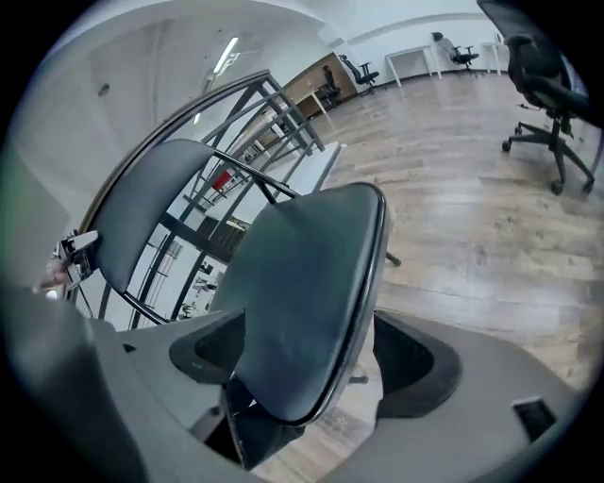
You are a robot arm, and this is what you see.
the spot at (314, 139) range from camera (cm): 119.9
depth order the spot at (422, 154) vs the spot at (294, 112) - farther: spot at (294, 112)
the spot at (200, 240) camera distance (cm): 63.6
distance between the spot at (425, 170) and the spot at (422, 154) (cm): 19.0
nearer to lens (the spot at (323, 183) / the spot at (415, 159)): spot at (415, 159)
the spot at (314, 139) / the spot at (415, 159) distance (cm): 92.1
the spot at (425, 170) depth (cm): 62.8
